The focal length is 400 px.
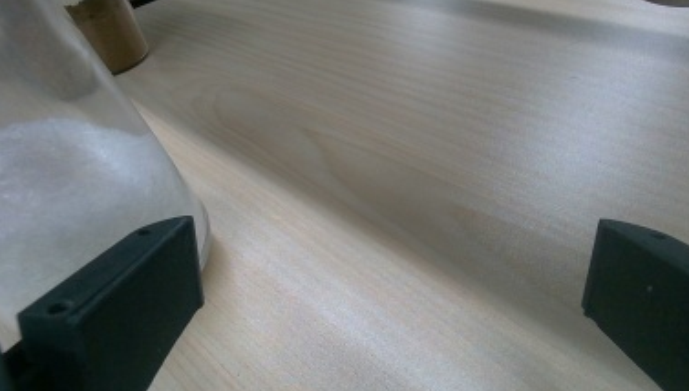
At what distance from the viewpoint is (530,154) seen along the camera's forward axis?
0.201 meters

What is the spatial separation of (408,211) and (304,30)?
8.74 inches

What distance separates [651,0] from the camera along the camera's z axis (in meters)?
0.310

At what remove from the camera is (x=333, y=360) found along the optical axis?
140 millimetres

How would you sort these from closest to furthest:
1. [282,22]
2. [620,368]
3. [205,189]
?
[620,368] → [205,189] → [282,22]

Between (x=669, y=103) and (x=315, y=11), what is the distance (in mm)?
278

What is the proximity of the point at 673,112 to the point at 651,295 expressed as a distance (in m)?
0.196

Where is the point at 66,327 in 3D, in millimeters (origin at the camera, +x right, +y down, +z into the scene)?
(-37, 17, 53)

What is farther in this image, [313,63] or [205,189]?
[313,63]

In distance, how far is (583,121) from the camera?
8.42 inches

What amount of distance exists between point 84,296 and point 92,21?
33.1 centimetres

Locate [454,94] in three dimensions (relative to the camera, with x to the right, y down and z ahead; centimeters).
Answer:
(6.8, -6.3, 24.5)

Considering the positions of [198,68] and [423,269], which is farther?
[198,68]

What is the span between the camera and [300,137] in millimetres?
231

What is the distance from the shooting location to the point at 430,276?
15.8 centimetres

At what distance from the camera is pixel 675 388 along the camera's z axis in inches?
2.63

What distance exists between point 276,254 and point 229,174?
6.3 centimetres

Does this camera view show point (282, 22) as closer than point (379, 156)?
No

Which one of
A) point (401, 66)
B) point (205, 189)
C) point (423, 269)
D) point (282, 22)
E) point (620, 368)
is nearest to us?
point (620, 368)

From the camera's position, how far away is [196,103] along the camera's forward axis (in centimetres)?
27.1

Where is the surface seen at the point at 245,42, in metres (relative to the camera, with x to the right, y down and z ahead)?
(-0.081, -0.126, 0.330)

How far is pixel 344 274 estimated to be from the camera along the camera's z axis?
6.44 inches

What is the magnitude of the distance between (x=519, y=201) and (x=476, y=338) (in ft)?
0.232
